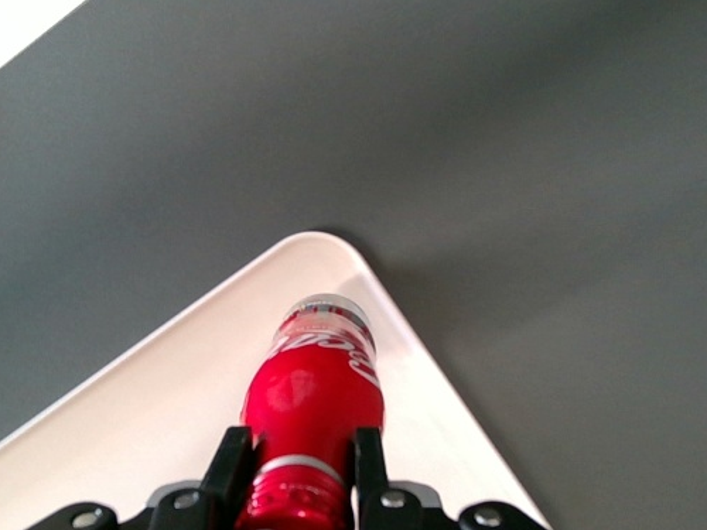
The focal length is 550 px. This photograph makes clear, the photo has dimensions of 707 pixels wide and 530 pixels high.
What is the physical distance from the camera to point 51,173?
33.7cm

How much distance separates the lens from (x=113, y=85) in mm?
331

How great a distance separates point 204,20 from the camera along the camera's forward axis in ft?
1.070

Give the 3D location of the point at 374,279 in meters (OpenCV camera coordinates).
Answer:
(0.012, 0.009, 0.325)

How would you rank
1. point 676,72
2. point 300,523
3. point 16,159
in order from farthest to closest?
point 16,159, point 676,72, point 300,523

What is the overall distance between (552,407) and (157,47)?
1.068ft

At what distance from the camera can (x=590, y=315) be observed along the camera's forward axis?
12.90 inches

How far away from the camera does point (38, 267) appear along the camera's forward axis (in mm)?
341

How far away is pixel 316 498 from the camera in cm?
11.5

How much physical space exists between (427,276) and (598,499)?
0.568ft

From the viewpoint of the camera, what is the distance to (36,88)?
1.096 ft

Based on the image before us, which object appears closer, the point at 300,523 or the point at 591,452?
the point at 300,523

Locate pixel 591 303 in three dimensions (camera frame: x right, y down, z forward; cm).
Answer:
(14.1, 2.3, 32.7)

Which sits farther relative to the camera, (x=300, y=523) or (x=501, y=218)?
(x=501, y=218)

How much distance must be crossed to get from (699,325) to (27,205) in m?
0.418

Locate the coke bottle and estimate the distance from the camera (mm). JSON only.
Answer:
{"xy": [303, 482], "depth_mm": 119}

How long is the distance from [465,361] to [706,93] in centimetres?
20.4

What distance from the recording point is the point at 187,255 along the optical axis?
336mm
